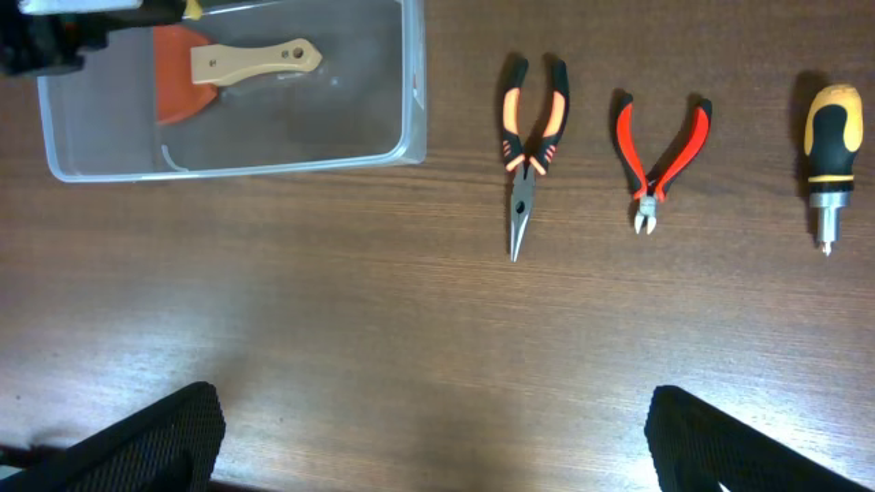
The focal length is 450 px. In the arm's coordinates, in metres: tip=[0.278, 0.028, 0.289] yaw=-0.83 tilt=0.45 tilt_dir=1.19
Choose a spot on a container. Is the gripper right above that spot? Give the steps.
Container: pixel (330, 118)
Where the gripper would land: (505, 276)
Offset right in the picture: about -0.165 m
Offset up in the picture: about 0.146 m
Picture right, in the arm's axes = (cos(yaw), sin(yaw)) = (cos(-0.83), sin(-0.83)) = (0.675, -0.738)
Picture up, in the arm's axes = (-sin(yaw), cos(yaw)) = (0.738, 0.675)
Move = offset right * picture right + offset up * picture up = -0.165 * (0.675, -0.738) + 0.146 * (0.738, 0.675) = (-0.004, 0.220) m
Target = tip + move = (0.278, 0.028) + (-0.004, 0.220) = (0.274, 0.248) m
Length of the move = sqrt((-0.004)^2 + 0.220^2) = 0.220 m
Lined up (within 0.02 m)? 0.220 >= 0.02, so no
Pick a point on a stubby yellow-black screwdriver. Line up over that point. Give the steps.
Stubby yellow-black screwdriver: pixel (834, 129)
Where the gripper would land: (505, 276)
Offset right in the picture: about 0.229 m
Offset up in the picture: about 0.112 m
Picture right, in the arm's axes = (cos(yaw), sin(yaw)) = (cos(-0.83), sin(-0.83)) = (0.675, -0.738)
Picture up, in the arm's axes = (-sin(yaw), cos(yaw)) = (0.738, 0.675)
Move = offset right * picture right + offset up * picture up = 0.229 * (0.675, -0.738) + 0.112 * (0.738, 0.675) = (0.237, -0.093) m
Target = tip + move = (0.278, 0.028) + (0.237, -0.093) = (0.515, -0.065) m
Length of the move = sqrt(0.237^2 + (-0.093)^2) = 0.255 m
Lined up already (within 0.02 m)? 0.255 >= 0.02, so no
